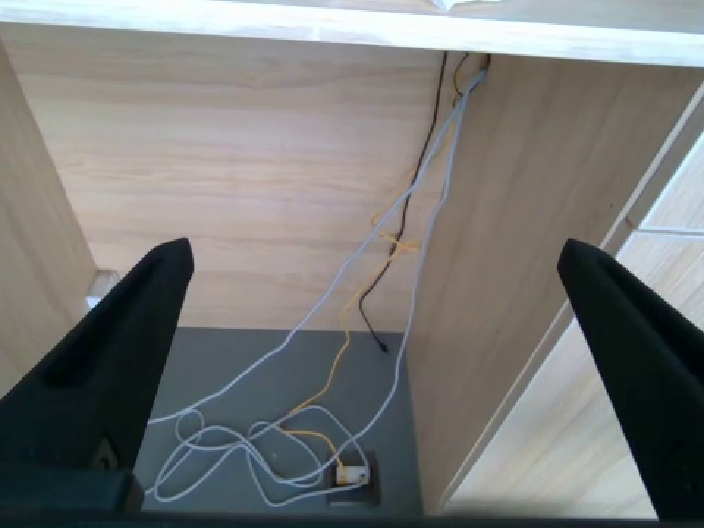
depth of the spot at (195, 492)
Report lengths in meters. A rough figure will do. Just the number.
0.98
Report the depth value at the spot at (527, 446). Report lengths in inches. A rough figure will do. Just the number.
26
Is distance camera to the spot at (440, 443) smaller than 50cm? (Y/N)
N
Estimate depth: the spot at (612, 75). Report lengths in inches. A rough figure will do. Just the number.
16
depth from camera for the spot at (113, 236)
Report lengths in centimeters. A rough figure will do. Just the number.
102
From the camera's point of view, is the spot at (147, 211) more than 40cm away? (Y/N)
Y
